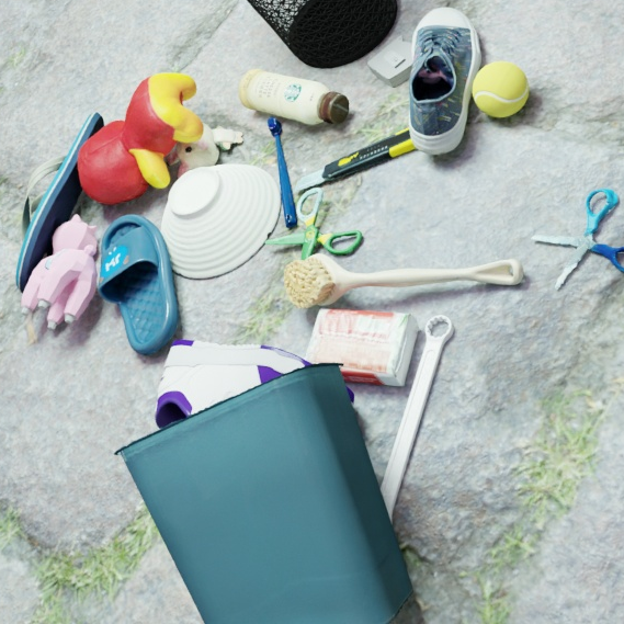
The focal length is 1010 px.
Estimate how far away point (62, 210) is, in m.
1.373
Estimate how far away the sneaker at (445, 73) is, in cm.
121.8
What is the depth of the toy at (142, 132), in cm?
136.4
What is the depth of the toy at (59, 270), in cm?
132.3
